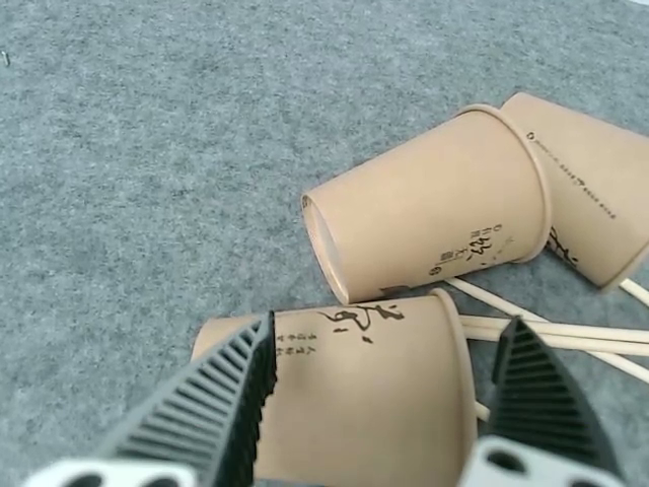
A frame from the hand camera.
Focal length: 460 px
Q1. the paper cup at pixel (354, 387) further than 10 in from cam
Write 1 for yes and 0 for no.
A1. 0

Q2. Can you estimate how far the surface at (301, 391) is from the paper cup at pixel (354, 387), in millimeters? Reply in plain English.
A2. The 3D distance between the paper cup at pixel (354, 387) and the surface at (301, 391) comes to 15 mm.

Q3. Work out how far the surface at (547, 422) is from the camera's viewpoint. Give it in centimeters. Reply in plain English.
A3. The estimated depth of the surface at (547, 422) from the camera is 8.5 cm.

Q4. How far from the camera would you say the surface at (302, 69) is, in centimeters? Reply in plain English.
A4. Measured from the camera, the surface at (302, 69) is 27.8 cm away.

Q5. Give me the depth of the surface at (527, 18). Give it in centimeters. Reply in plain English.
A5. The surface at (527, 18) appears at a camera distance of 32.2 cm.

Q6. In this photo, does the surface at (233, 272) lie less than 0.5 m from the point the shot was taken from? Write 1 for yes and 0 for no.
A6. 1

